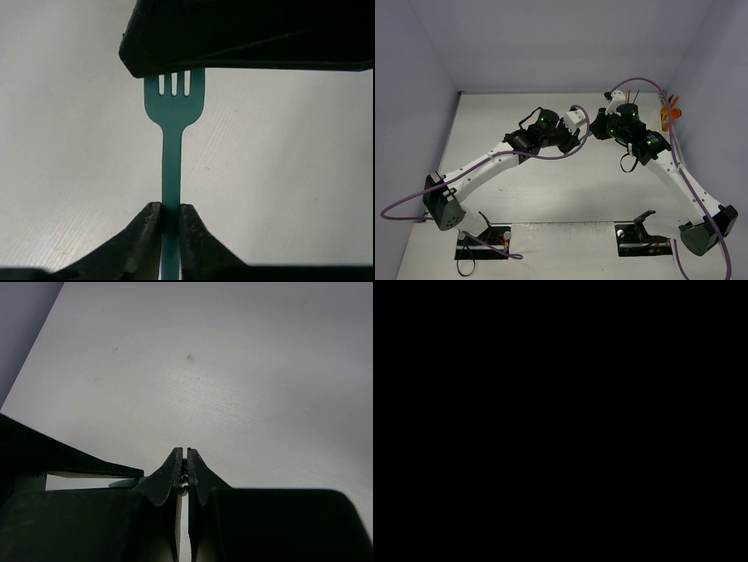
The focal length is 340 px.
gripper approach distance the teal fork at 172,123 = 14 millimetres
